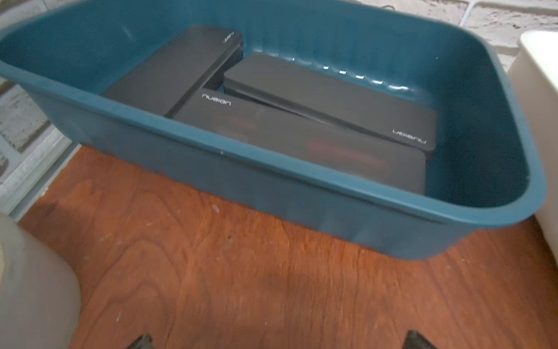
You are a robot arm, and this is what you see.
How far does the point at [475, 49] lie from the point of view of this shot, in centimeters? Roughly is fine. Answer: 24
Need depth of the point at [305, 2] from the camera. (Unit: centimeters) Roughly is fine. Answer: 30
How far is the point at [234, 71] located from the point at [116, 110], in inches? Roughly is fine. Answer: 5
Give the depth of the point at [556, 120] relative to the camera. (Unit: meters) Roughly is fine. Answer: 0.19
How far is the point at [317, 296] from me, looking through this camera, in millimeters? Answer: 157
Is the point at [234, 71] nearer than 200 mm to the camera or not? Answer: No.
